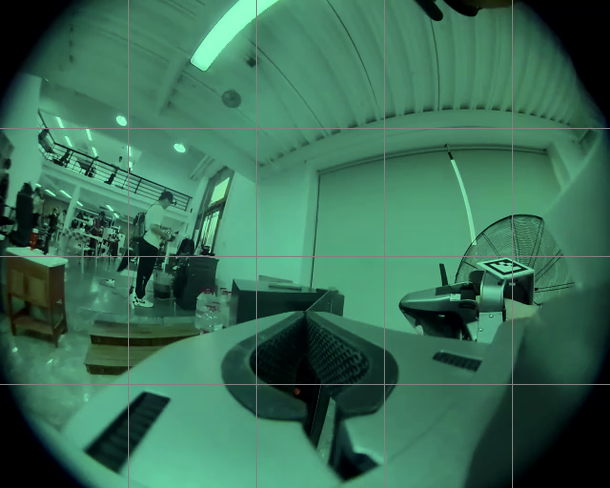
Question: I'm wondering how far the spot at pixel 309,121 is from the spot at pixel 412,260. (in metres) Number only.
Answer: 2.2

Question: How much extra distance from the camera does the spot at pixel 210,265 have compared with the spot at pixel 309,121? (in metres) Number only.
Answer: 0.6

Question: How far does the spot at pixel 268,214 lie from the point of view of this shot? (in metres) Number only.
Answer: 2.3

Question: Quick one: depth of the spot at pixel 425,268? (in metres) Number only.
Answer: 1.2

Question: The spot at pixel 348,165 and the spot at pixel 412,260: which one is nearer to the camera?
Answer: spot at pixel 412,260

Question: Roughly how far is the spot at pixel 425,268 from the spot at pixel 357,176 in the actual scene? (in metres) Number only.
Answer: 1.4

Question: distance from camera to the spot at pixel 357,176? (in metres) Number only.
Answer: 1.8

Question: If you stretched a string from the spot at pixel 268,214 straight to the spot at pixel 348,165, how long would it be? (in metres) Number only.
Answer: 1.4

